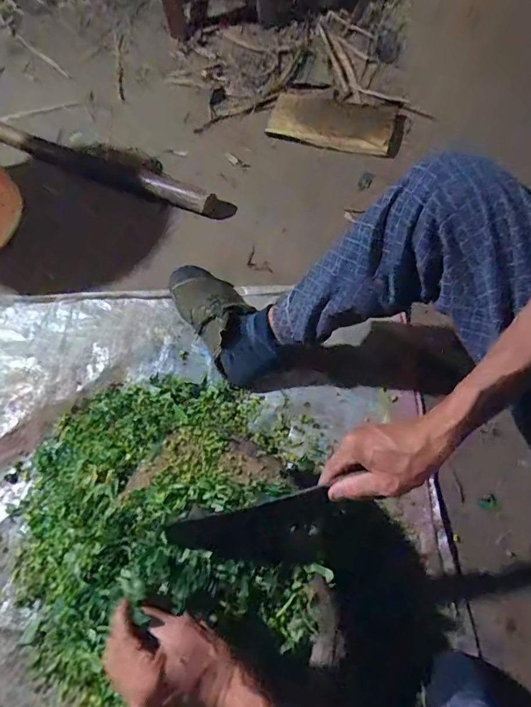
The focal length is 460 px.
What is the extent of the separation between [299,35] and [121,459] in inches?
40.72

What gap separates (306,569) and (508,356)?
0.337 meters

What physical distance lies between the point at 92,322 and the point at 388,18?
41.80 inches

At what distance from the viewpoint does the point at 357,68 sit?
1052mm

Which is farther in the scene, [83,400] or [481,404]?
[83,400]

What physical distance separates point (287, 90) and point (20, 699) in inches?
48.63

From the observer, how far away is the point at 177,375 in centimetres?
81.8

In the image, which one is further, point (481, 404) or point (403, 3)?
point (403, 3)

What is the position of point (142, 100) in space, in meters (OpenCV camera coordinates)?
(-0.290, -0.598, 1.091)

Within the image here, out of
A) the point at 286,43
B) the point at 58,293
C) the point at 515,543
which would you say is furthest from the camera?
the point at 286,43

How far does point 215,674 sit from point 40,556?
17.40 inches

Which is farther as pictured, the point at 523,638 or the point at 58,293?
the point at 58,293

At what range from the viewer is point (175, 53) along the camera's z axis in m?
1.159

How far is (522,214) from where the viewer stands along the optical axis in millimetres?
435

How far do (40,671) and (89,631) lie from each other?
238 mm

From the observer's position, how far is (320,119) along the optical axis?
1.019 meters

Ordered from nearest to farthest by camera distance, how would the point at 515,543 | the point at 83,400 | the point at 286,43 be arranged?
1. the point at 515,543
2. the point at 83,400
3. the point at 286,43

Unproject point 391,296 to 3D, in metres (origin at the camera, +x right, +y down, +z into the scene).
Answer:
(0.151, -0.068, 0.545)

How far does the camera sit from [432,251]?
48.1 cm

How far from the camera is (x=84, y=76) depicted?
114.4 centimetres

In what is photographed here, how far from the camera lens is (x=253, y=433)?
2.527ft

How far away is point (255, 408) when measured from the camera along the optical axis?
0.788 m

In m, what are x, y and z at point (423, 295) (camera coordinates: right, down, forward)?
(0.180, -0.066, 0.519)
